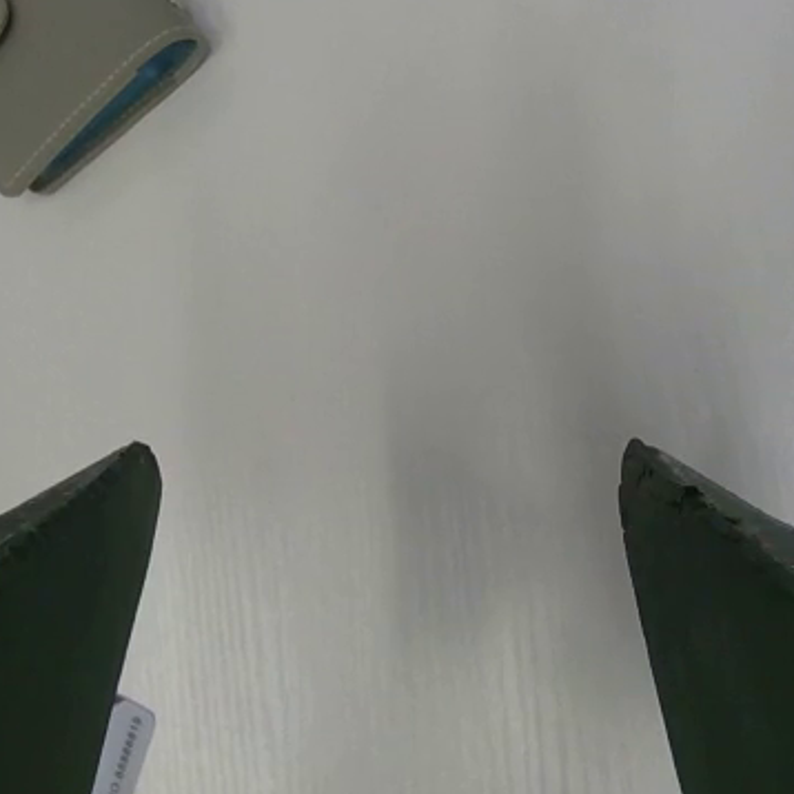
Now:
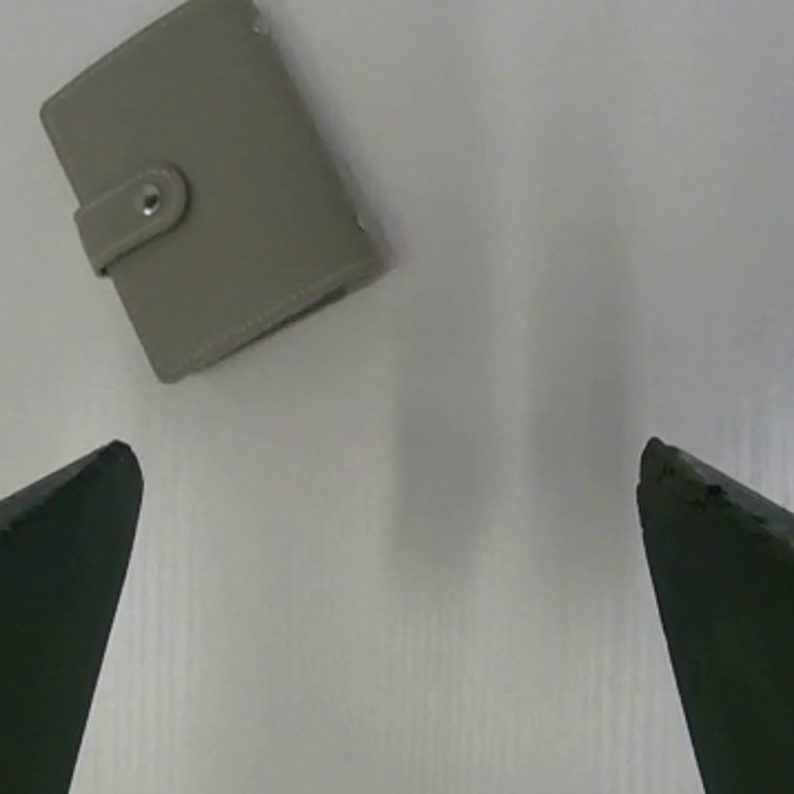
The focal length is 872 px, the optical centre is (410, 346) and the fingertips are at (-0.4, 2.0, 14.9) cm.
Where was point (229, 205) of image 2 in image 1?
[48, 11]
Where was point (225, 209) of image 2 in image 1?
[45, 16]
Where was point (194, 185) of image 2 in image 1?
[14, 0]
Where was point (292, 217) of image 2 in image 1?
[103, 3]
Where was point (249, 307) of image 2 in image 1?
[73, 98]
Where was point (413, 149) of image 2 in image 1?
out of view
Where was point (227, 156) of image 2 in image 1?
out of view
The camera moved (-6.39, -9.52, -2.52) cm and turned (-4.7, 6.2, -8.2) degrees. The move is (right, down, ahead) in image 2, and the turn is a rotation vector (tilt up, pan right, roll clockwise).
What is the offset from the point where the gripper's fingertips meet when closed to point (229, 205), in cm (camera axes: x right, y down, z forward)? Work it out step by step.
In image 1: (48, 11)
Lens distortion: small
With the camera's turn undone = (48, 11) rotated by (4.7, -6.2, 8.2) degrees = (-22, -154)
Parallax in y = -154 − 205 = -359 px
Pixels from centre = -154 − 346 = -500 px
Depth = (focal length × move down − pixels from centre × move ahead) / parallax = (872 × (-9.52) − (-500) × (-2.52)) / (-359) = (-8301.44 − 1260) / (-359) = -9561.44 / (-359) = 26.6 cm
Right of the camera = (x − centre x) × depth / focal length = (229 − 410) × 26.6 / 872 = -5.5 cm
Down from the camera = (y − centre y) × depth / focal length = (205 − 346) × 26.6 / 872 = -4.3 cm
From the fingertips = (right, down, depth) − fingertips = (-5.5, -4.3, 26.6) − (-0.4, 2.0, 14.9) = (-5.1, -6.3, 11.7) cm
Between the fingers? no
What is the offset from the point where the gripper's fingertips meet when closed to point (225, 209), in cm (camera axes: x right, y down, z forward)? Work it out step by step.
In image 1: (45, 16)
Lens distortion: small
With the camera's turn undone = (45, 16) rotated by (4.7, -6.2, 8.2) degrees = (-26, -150)
Parallax in y = -150 − 209 = -359 px
Pixels from centre = -150 − 346 = -496 px
Depth = (focal length × move down − pixels from centre × move ahead) / parallax = (872 × (-9.52) − (-496) × (-2.52)) / (-359) = (-8301.44 − 1249.92) / (-359) = -9551.36 / (-359) = 26.6 cm
Right of the camera = (x − centre x) × depth / focal length = (225 − 410) × 26.6 / 872 = -5.6 cm
Down from the camera = (y − centre y) × depth / focal length = (209 − 346) × 26.6 / 872 = -4.2 cm
From the fingertips = (right, down, depth) − fingertips = (-5.6, -4.2, 26.6) − (-0.4, 2.0, 14.9) = (-5.2, -6.2, 11.7) cm
Between the fingers? no
